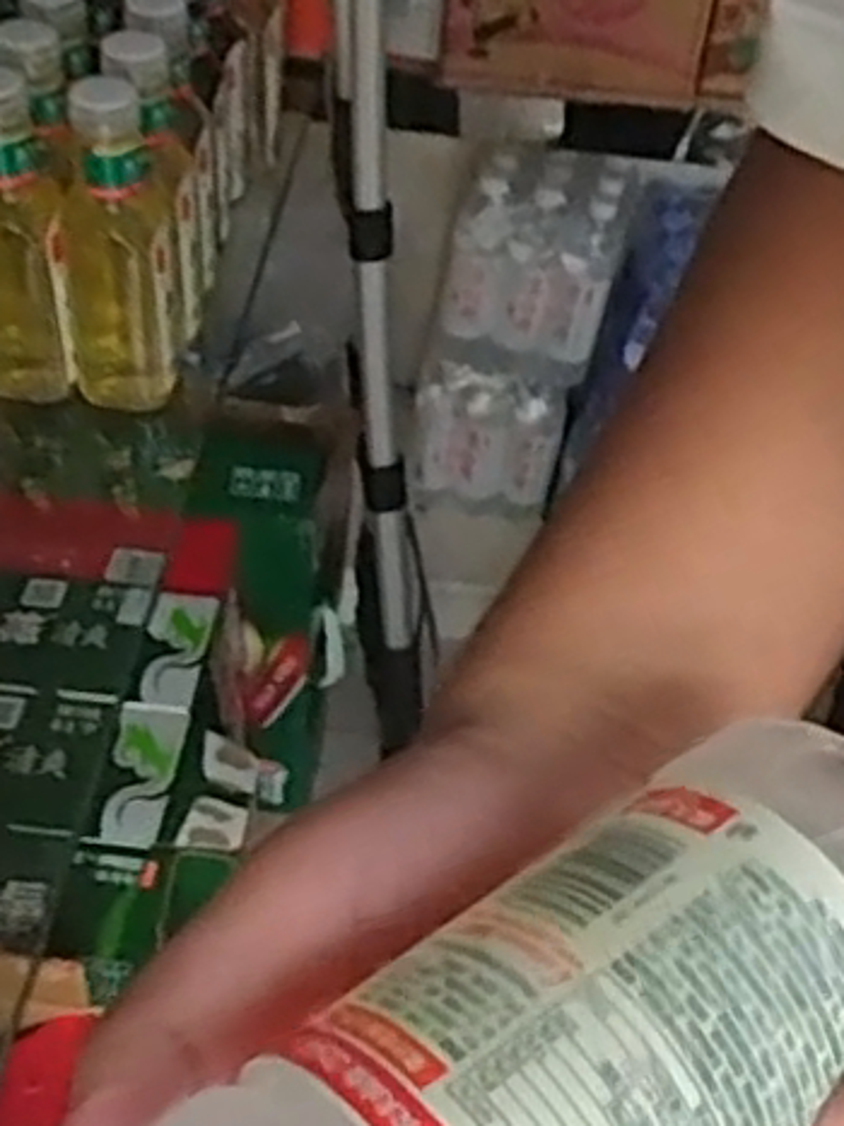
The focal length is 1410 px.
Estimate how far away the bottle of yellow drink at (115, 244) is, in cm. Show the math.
Edges: (109, 76), (130, 413)
Physical size ≈ 21.6 cm
Size in pixels = √((130 − 109)² + (413 − 76)²) = 338 px
Distance from the camera = focal length × physical size / size in pixels = 1410 × 21.6 / 338 = 90.1 cm
